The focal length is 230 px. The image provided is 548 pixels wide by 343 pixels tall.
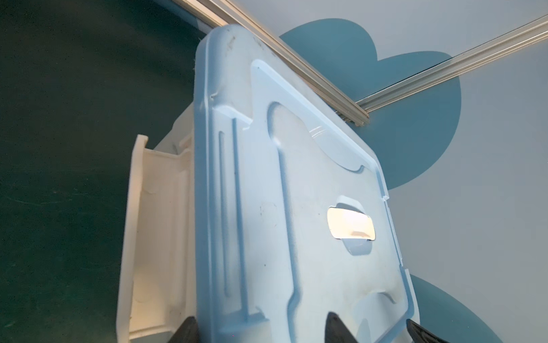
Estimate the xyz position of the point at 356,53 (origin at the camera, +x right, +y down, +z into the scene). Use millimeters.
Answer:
(182, -242, 524)

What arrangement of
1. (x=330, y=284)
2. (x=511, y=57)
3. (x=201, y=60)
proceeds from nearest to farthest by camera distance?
(x=201, y=60) → (x=330, y=284) → (x=511, y=57)

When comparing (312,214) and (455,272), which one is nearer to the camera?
(312,214)

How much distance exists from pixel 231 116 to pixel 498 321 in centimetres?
72.6

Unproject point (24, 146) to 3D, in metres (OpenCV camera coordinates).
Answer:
(-0.211, -0.020, 0.181)

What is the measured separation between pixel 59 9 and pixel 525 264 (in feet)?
2.802

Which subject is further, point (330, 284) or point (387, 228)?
point (387, 228)

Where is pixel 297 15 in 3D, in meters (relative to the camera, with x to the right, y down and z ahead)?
(0.039, -0.241, 0.393)

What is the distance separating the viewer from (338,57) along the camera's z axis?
529 mm

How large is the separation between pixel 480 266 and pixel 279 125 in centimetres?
64.6

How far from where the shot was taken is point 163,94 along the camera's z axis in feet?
0.960

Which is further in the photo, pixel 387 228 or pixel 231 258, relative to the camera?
pixel 387 228

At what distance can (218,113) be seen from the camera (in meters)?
0.121

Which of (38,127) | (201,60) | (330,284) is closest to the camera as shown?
(201,60)

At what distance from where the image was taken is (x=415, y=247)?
62.8cm

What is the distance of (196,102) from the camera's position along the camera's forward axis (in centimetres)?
12.4

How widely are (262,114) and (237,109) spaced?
2.9 centimetres

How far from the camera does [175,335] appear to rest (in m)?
0.074

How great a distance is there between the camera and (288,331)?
0.384 ft

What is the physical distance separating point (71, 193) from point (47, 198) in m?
0.017

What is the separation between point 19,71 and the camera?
0.190 meters

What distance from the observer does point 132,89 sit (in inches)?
10.35

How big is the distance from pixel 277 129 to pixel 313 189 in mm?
55
